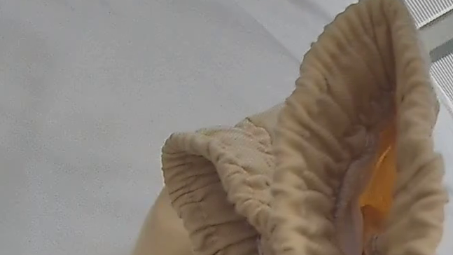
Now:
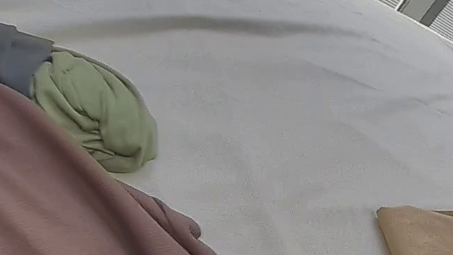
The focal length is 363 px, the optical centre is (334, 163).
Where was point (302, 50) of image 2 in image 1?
[255, 4]
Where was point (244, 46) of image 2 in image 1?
out of view
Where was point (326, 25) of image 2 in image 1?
out of view
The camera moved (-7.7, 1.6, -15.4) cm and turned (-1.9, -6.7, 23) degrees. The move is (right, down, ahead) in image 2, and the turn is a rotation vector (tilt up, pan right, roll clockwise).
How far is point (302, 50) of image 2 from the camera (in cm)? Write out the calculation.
In image 1: (255, 4)
Lens distortion: too large to triangulate
Estimated depth: about 62.0 cm
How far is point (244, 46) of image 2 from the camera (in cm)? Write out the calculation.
In image 1: out of view, so can't triangulate
Estimated depth: about 52.3 cm
